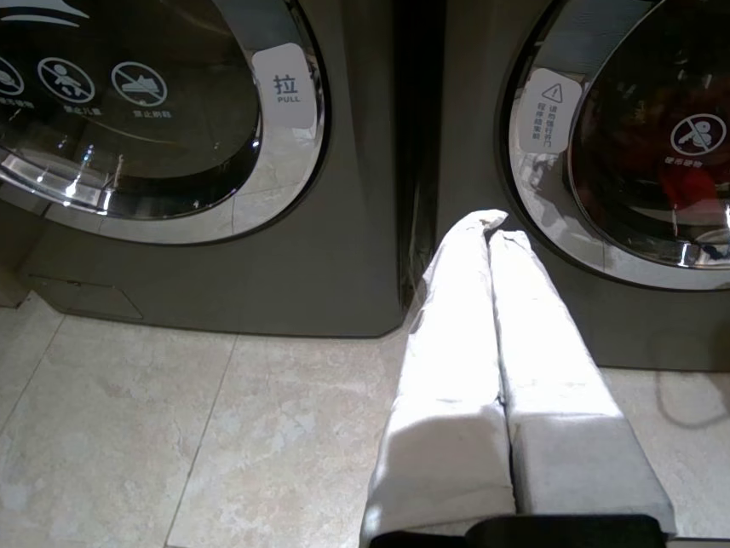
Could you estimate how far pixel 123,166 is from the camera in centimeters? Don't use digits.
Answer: Seventy-five centimetres
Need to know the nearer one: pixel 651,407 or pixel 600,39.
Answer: Pixel 600,39
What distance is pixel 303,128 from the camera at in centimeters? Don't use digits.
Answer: Sixty-four centimetres
